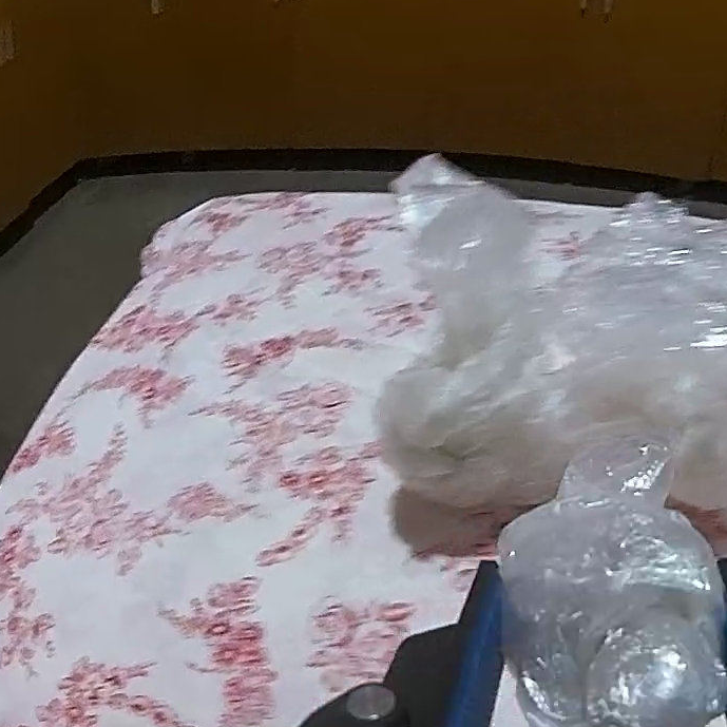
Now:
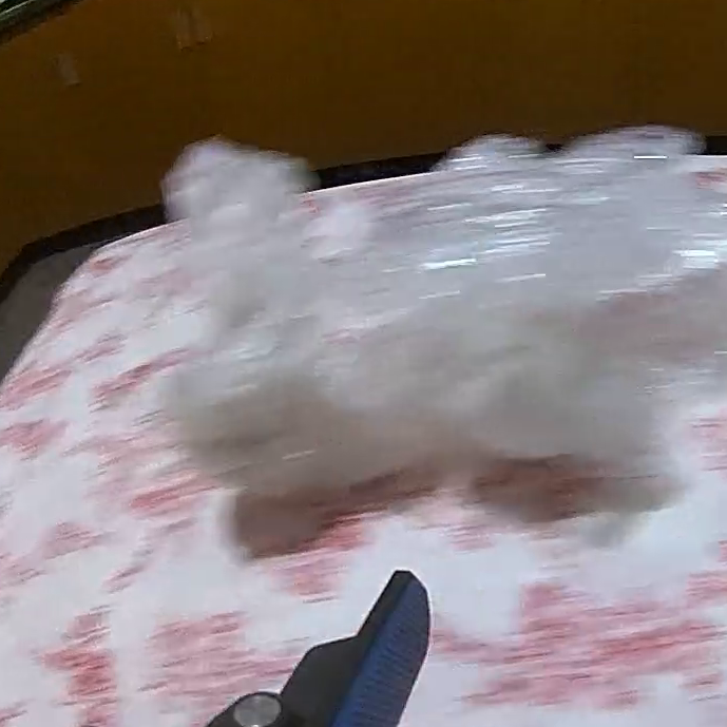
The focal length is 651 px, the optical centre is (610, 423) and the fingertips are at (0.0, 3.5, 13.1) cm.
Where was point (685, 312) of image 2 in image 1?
out of view
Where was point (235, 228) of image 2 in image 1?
[471, 255]
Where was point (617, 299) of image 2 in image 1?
out of view
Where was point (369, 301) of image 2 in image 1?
[572, 343]
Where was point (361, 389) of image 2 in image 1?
[564, 424]
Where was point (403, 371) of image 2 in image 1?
[600, 414]
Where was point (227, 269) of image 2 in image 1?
[458, 292]
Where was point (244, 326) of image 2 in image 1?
[473, 349]
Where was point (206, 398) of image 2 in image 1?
[437, 410]
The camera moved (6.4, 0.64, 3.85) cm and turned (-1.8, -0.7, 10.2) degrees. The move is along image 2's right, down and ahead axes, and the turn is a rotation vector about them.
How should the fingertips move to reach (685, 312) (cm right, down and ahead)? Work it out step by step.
In image 1: out of view, so can't triangulate
Depth by eye ~ 25.0 cm
Right of the camera = (x - centre x) * depth / focal length = (685 - 610) * 25.0 / 651 = 2.9 cm
Down from the camera = (y - centre y) * depth / focal length = (312 - 423) * 25.0 / 651 = -4.3 cm
Offset = (right, down, depth) - fingertips = (2.9, -4.3, 25.0) - (0.0, 3.5, 13.1) = (2.9, -7.8, 11.9) cm
Between the fingers? no
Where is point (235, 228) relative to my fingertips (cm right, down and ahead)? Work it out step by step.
In image 1: (471, 255)
Lens distortion: too large to triangulate
Depth by eye ~ 17.5 cm
Right of the camera ~ -11.9 cm
Down from the camera ~ -6.2 cm
Offset = (right, down, depth) - fingertips = (-11.9, -6.2, 17.5) - (0.0, 3.5, 13.1) = (-11.9, -9.7, 4.4) cm
Between the fingers? no
